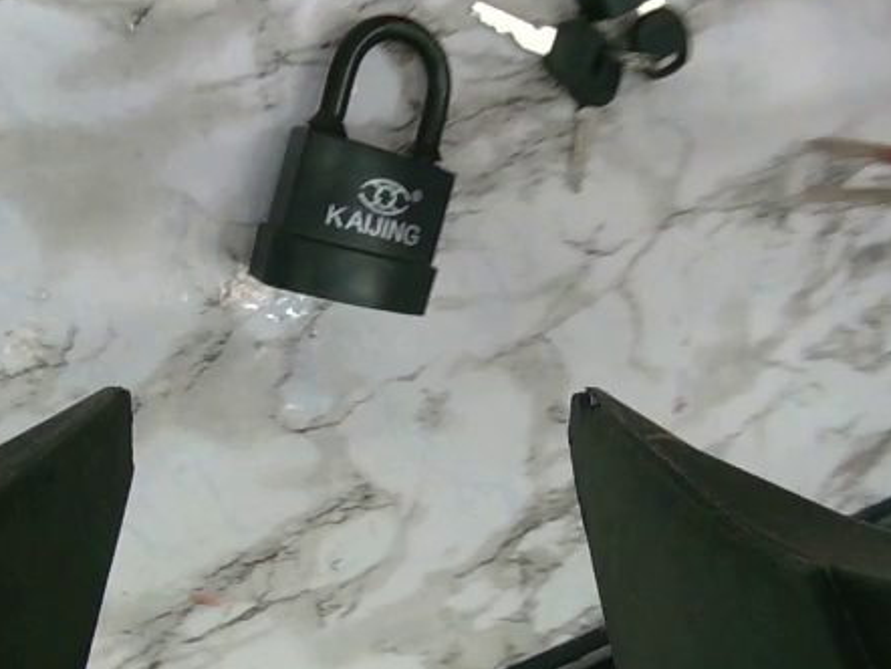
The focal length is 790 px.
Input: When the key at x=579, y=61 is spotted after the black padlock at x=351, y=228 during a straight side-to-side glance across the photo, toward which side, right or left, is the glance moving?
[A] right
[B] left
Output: A
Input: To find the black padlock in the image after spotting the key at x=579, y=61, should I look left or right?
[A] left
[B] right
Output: A
